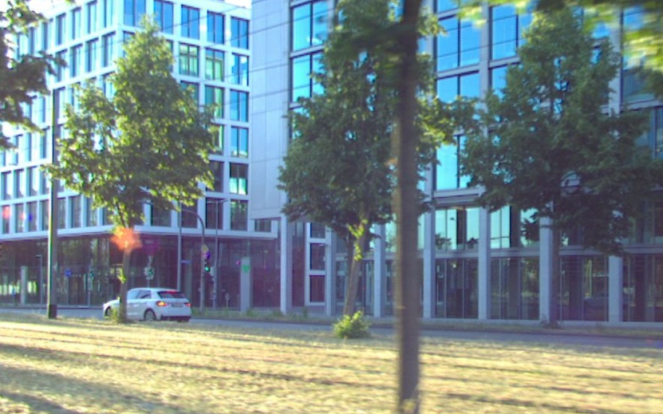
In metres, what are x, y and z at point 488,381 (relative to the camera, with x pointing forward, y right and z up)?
(11.04, 2.21, -2.39)

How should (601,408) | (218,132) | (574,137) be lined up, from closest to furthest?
1. (601,408)
2. (574,137)
3. (218,132)

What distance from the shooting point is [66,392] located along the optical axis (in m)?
9.59

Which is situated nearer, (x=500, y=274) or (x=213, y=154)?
(x=213, y=154)

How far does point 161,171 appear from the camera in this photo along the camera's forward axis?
27.8m

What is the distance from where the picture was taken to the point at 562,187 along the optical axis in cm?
3082

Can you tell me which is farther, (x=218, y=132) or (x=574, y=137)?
(x=218, y=132)

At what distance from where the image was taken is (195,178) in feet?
89.9

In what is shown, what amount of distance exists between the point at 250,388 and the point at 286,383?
0.61 metres

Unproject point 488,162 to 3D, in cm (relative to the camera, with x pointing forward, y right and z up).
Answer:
(3077, 604, 164)

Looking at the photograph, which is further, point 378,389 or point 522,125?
point 522,125

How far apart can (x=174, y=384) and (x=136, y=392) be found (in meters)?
1.09

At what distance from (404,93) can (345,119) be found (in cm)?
1516

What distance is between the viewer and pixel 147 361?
1397 centimetres

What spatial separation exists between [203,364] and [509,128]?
2080 centimetres

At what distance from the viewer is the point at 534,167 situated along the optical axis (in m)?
30.9

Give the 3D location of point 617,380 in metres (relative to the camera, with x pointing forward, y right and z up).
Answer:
(11.37, 4.14, -2.44)

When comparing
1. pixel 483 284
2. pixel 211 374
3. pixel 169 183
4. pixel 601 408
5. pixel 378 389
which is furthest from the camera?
pixel 483 284

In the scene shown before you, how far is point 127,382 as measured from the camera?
11109 mm

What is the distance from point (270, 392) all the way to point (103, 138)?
19267 millimetres

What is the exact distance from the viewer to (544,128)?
1191 inches

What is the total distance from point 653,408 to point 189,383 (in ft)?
19.8

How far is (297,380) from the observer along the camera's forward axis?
1137 centimetres
